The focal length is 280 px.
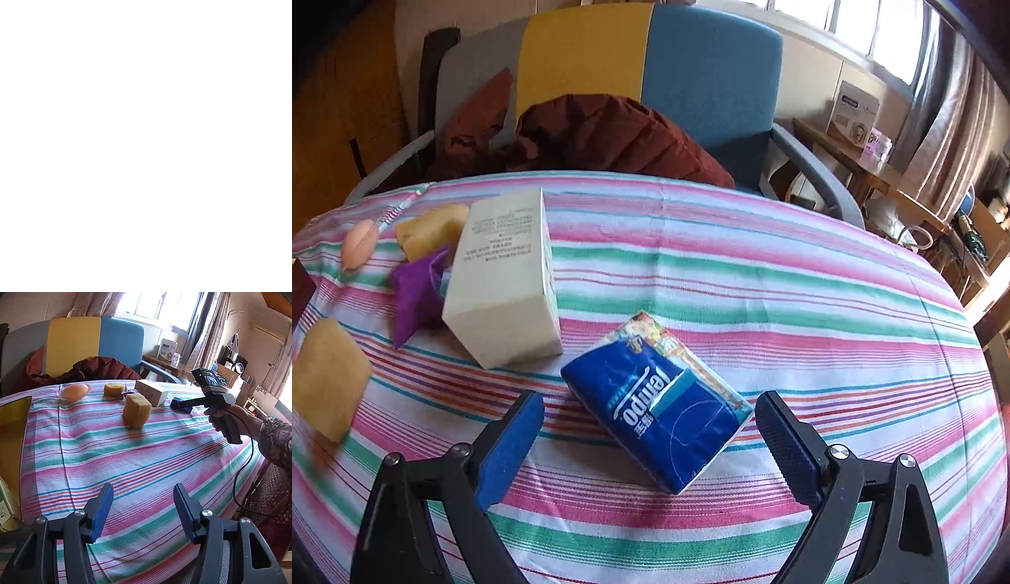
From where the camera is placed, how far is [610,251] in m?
0.197

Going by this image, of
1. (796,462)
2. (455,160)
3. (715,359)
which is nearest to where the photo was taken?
(796,462)

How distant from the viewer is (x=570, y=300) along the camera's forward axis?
0.168 meters

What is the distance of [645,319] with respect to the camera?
13.4 cm

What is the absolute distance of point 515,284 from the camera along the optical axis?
0.354 ft

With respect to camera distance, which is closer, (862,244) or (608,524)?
(608,524)

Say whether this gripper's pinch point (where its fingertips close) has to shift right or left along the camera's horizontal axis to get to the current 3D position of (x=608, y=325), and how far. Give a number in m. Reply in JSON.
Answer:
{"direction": "left", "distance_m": 0.024}

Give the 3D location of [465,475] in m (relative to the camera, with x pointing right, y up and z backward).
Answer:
(-0.051, -0.045, -0.055)

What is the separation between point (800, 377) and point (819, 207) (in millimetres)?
1346

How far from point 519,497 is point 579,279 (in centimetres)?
13.6

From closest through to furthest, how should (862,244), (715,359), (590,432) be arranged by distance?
(590,432), (715,359), (862,244)

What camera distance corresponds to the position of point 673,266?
19.2 centimetres

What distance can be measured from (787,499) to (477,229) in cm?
22.1

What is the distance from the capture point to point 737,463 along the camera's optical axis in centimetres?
11.6

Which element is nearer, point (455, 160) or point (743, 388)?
point (743, 388)

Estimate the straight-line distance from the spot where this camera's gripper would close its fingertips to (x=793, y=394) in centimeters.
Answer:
8.5

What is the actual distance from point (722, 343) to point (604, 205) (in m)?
0.162

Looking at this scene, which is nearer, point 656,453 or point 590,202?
point 656,453

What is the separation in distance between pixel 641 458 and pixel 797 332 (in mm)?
131

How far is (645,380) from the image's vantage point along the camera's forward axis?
0.114m

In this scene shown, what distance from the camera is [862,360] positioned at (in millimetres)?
157

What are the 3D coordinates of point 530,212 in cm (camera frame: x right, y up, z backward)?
(-6.7, 5.7, -13.9)

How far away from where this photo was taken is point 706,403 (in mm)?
110

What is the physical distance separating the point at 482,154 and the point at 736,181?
2.242 feet

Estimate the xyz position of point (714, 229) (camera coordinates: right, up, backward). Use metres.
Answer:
(0.056, 0.072, -0.225)

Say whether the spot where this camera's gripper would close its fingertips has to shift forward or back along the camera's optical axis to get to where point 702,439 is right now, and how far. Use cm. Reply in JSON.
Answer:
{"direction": "back", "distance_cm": 2.8}

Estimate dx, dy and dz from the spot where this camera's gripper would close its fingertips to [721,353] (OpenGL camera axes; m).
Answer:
(0.041, 0.014, -0.024)
